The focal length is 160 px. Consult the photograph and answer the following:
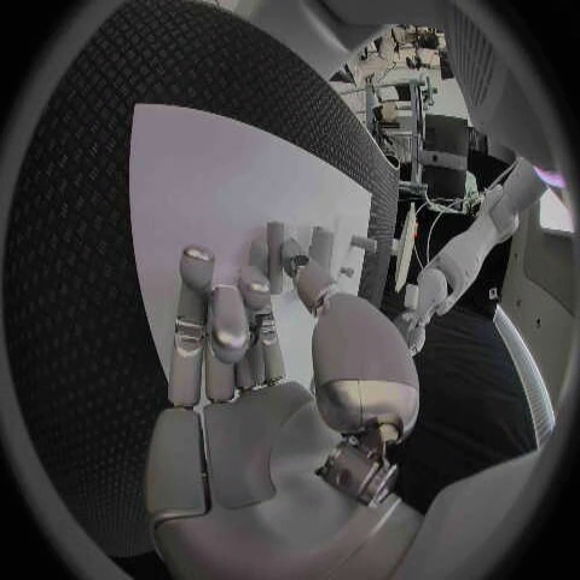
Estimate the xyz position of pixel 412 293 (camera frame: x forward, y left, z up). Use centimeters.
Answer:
(32.9, -31.0, -0.7)

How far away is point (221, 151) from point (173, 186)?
4.0 centimetres

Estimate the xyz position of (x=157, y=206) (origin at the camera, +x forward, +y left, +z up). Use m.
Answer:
(0.079, 0.081, 0.042)

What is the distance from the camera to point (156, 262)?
0.088 meters

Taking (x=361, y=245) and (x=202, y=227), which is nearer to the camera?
(x=202, y=227)

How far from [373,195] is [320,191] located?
233 mm

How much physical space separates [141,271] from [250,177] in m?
0.098

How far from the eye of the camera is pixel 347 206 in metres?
0.233

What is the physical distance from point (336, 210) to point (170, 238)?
0.659 ft

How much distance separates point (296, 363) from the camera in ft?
0.792

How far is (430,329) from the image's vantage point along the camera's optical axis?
4.365 feet

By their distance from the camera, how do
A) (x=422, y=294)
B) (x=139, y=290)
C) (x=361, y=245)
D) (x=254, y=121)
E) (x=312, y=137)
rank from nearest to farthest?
(x=139, y=290) → (x=254, y=121) → (x=312, y=137) → (x=361, y=245) → (x=422, y=294)

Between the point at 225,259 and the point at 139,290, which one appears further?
the point at 225,259

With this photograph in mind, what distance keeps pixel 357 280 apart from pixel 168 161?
364 mm

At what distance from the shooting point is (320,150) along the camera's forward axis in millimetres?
170

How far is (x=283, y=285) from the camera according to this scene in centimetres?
15.5

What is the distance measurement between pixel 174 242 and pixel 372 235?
415mm

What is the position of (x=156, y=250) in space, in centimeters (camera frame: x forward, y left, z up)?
(8.6, 8.4, 2.0)

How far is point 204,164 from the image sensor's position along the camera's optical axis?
0.092m

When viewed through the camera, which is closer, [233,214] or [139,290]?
[139,290]

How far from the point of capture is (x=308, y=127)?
147mm

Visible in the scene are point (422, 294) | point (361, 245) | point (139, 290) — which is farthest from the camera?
point (422, 294)

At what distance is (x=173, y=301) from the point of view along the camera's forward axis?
4.00 inches
